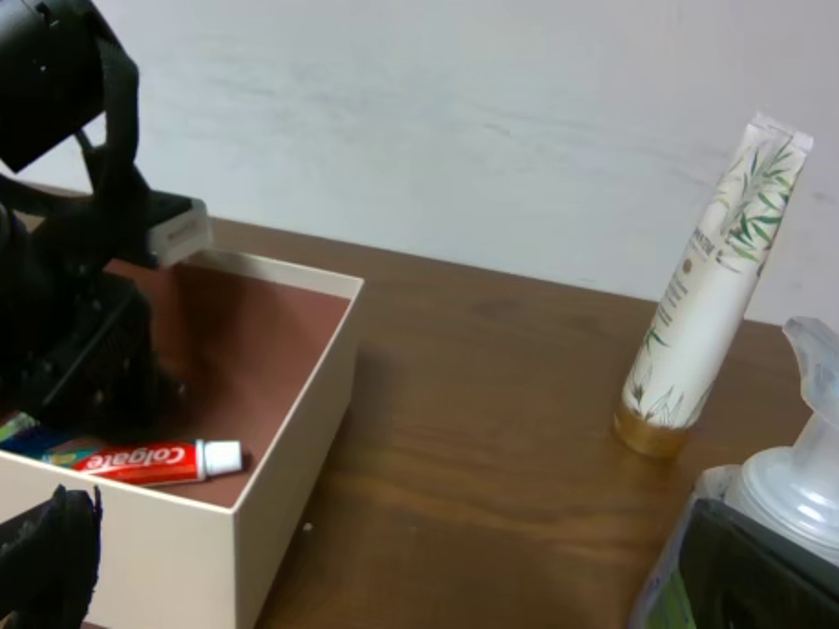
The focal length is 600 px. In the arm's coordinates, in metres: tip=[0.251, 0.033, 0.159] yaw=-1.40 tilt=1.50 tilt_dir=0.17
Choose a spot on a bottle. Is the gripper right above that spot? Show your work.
Bottle: at (801, 490)
Going straight down, the gripper lands: below the image
Offset right in the image ~ 0.132 m
Offset up in the image ~ 0.071 m
Image right, in the arm's axes = (cos(yaw), sin(yaw)) = (cos(-1.40), sin(-1.40)) = (0.170, -0.985)
Image up, in the arm's axes = (-sin(yaw), cos(yaw)) = (0.985, 0.170)
Move = offset right * image right + offset up * image up = 0.132 * (0.170, -0.985) + 0.071 * (0.985, 0.170) = (0.092, -0.118) m
New position = tip + move = (0.251, 0.033) + (0.092, -0.118) = (0.343, -0.085) m
Length of the move = sqrt(0.092**2 + (-0.118)**2) = 0.150 m
Lined up (within 0.02 m)? 0.150 >= 0.02, so no
